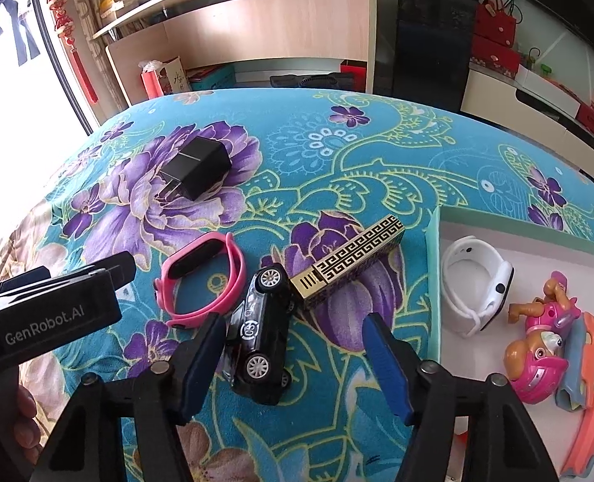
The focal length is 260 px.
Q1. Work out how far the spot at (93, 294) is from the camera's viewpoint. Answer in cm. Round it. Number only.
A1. 7

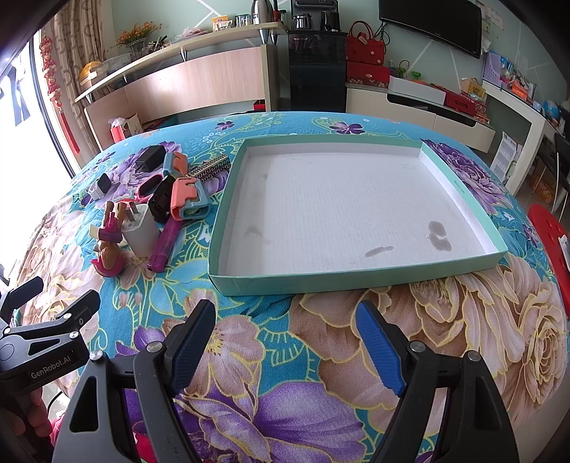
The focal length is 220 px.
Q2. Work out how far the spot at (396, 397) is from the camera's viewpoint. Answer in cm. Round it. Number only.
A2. 11

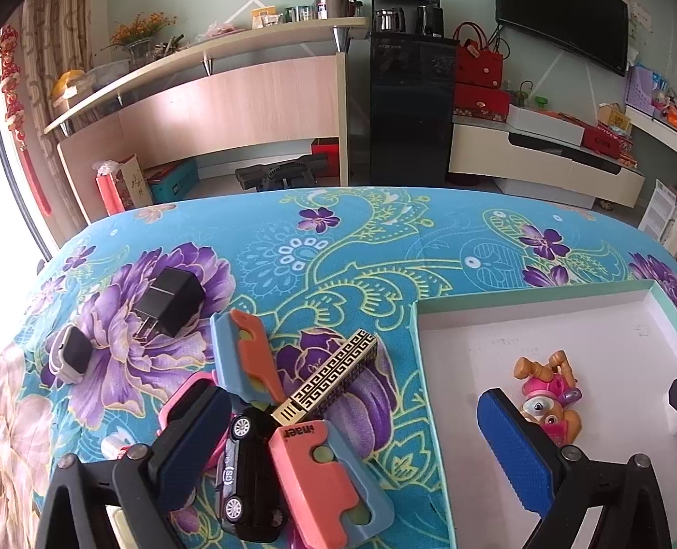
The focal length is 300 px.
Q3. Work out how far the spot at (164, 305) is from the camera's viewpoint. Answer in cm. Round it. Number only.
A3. 20

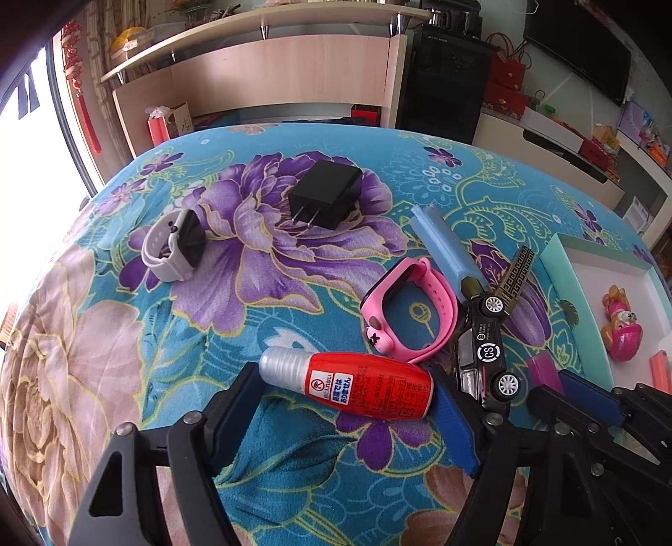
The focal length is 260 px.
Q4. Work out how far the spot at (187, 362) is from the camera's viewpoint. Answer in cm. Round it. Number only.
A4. 12

